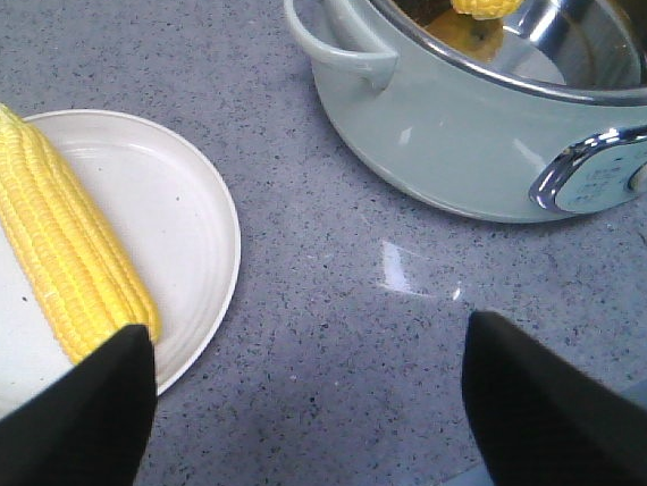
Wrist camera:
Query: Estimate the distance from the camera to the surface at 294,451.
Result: 31.0 cm
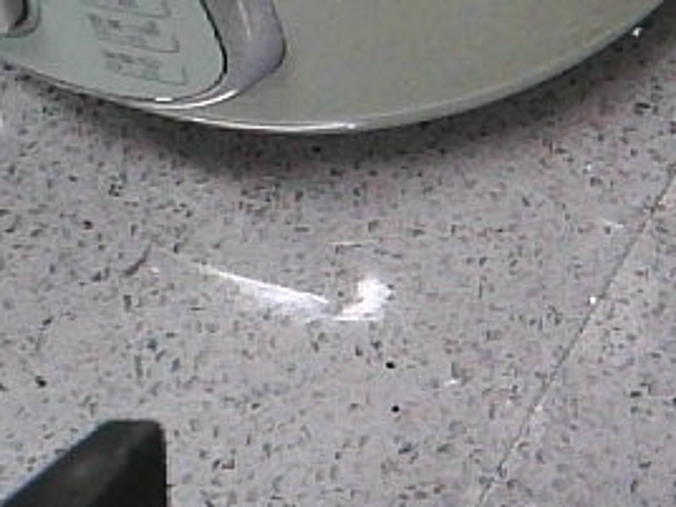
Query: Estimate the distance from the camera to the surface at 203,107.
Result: 27.7 cm
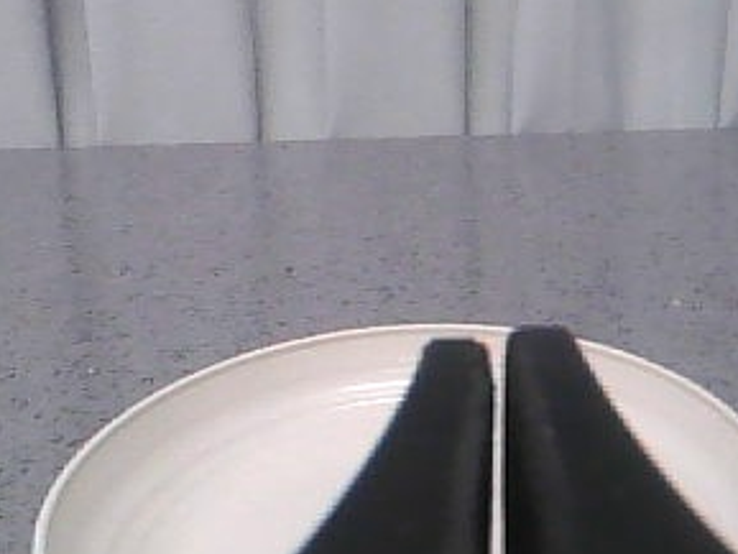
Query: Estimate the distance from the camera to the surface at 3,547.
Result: 39.8 cm
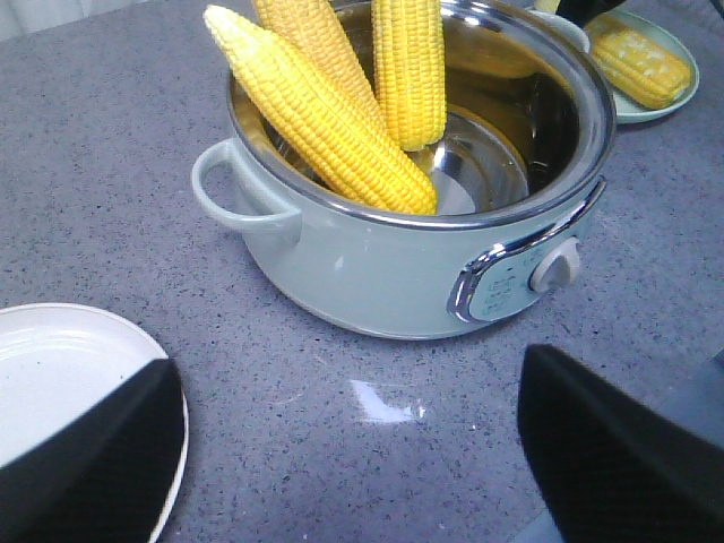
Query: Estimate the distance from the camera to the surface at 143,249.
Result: 43.4 cm
